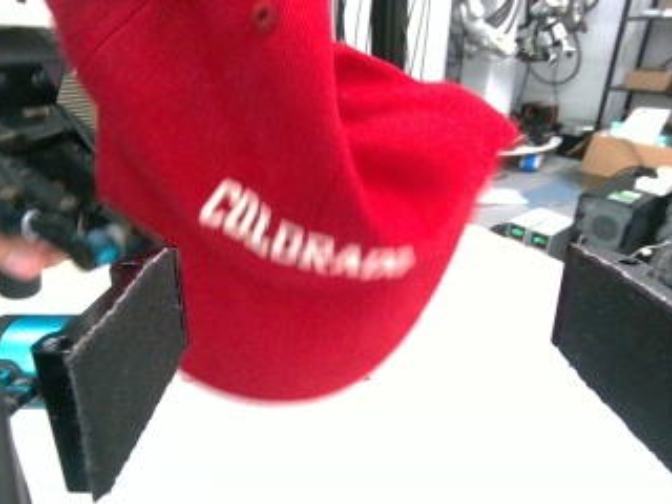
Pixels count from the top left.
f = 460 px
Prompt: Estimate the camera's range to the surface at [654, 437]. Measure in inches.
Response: 3.0 inches

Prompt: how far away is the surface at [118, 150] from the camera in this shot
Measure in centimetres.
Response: 16.4 centimetres

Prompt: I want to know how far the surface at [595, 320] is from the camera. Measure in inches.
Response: 3.5 inches

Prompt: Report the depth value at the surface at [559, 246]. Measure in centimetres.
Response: 165.3 centimetres

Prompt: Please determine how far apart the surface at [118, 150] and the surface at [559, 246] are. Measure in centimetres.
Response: 172.9 centimetres

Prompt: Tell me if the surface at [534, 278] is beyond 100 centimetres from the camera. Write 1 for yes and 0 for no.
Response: 0

